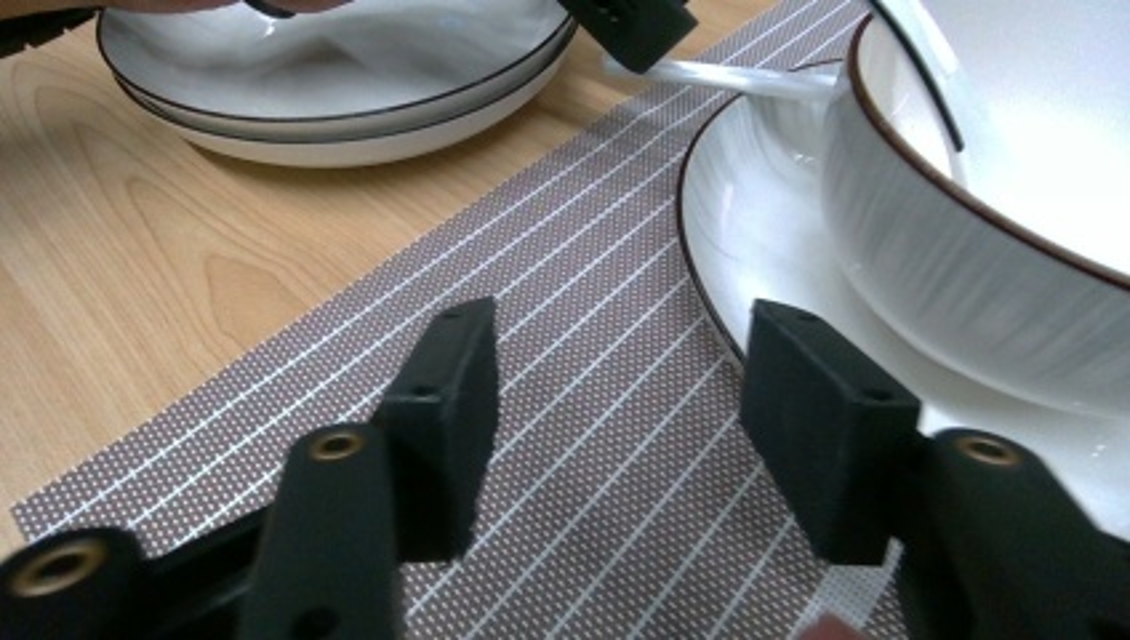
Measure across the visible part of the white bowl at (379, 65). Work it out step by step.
Real span ~ 14.1 cm
Edge pixels: (119, 75), (545, 66)
Span in pixels = sqrt((545 - 119)**2 + (75 - 66)**2) = 426 px
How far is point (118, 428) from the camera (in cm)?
15.3
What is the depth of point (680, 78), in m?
0.19
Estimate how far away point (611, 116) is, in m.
0.24
